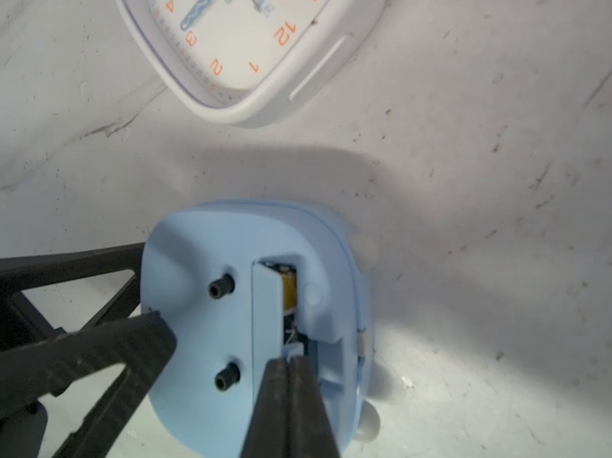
the alarm seen at (196, 257) sideways distance from gripper: Left 3.4 centimeters.
the alarm seen at (196, 257) ahead of fingertips along the approach axis: 3.6 centimeters.
wrist frame vert delta from the gripper's centerline to the alarm seen at (196, 257): Up 1.2 centimeters.
sideways alignment to the battery seen at (290, 298): Right 0.1 centimeters.
jaw tips to the battery seen at (290, 298) forward along the tool axis: 1.7 centimeters.
EE vertical move in image to aim at the battery seen at (290, 298): Up.
